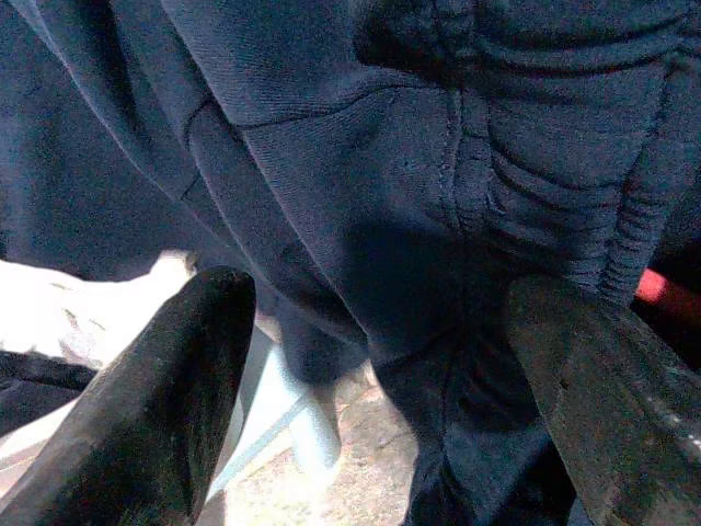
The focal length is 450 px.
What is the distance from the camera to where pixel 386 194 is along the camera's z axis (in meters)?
0.114

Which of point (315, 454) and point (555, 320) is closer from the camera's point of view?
point (555, 320)

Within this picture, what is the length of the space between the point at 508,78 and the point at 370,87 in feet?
0.098

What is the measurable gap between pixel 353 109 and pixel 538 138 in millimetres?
39

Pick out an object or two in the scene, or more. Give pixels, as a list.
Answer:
- pink hanger [663, 289]

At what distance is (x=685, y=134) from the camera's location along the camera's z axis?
0.246 feet

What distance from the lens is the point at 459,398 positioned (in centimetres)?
15.3

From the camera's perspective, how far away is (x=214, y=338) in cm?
7.3

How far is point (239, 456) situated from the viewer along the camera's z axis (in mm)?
546

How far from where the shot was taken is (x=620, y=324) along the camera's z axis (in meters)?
0.069

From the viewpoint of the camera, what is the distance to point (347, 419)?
2.802 ft

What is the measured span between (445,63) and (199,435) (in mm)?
79

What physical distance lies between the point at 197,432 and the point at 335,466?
31.89 inches

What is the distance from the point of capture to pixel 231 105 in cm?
9.6

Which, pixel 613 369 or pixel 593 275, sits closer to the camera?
pixel 613 369

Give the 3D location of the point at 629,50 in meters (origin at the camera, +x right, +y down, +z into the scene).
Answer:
(0.042, -0.032, 0.067)

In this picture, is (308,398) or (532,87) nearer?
(532,87)

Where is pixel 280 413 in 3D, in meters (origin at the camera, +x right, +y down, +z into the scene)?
(-0.095, 0.199, 0.579)
